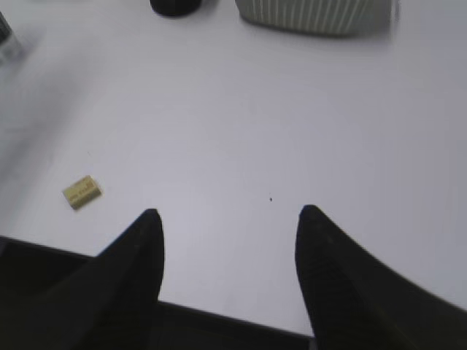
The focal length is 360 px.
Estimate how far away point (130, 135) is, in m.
0.402
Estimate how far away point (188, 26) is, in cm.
48.8
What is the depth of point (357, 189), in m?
0.360
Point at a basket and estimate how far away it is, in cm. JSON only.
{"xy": [313, 14], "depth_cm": 43.9}
